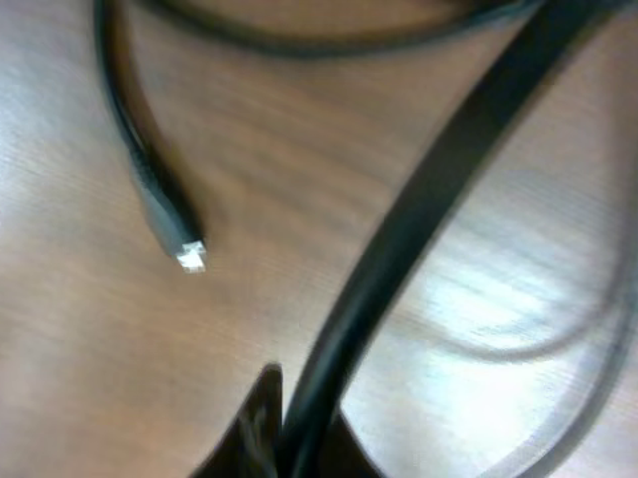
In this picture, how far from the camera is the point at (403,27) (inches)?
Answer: 4.8 in
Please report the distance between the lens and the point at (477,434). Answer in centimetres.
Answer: 21.1 cm
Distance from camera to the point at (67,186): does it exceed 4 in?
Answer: yep
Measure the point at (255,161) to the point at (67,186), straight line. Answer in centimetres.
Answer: 7.3 cm
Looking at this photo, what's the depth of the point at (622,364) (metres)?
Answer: 0.181 m
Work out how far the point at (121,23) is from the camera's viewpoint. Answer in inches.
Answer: 4.9 in
